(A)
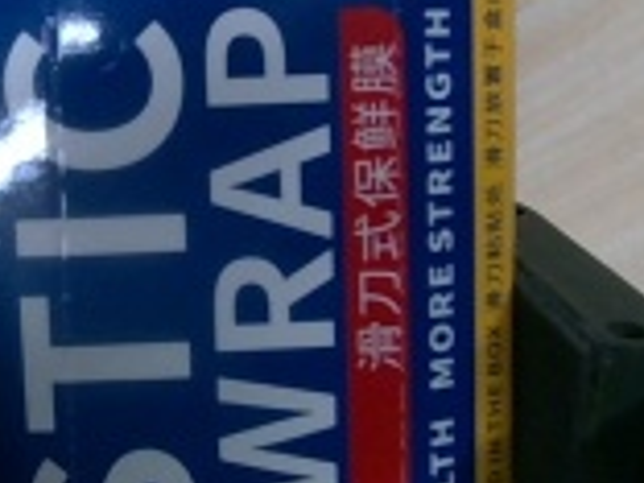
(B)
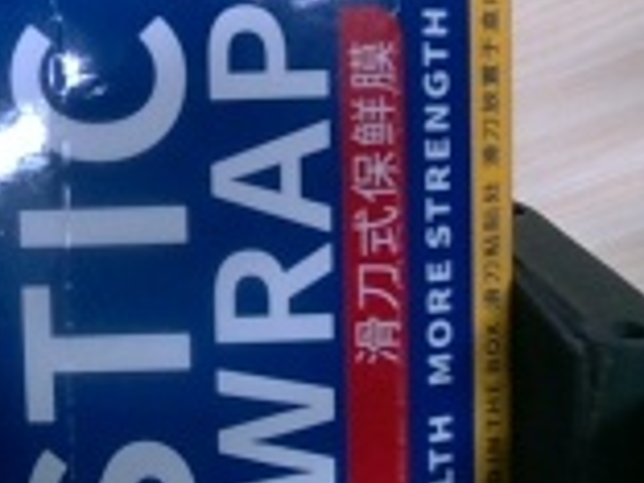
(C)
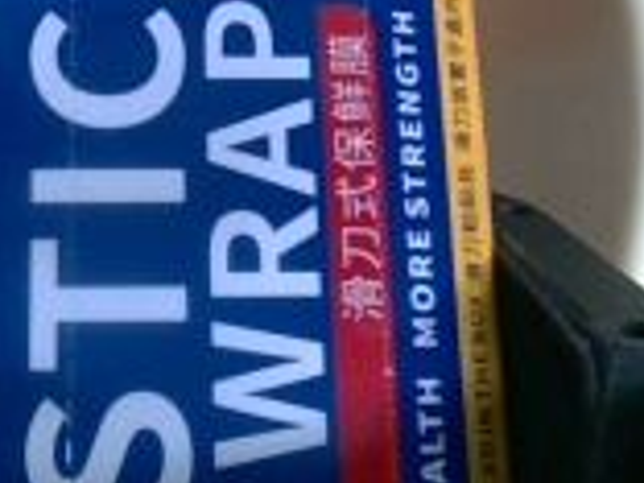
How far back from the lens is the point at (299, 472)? 8.2 cm
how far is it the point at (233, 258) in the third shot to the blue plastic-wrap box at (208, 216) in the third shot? 0.4 cm
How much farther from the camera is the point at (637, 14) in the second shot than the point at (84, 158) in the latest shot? 35.8 cm
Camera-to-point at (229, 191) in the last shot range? 8.2 cm
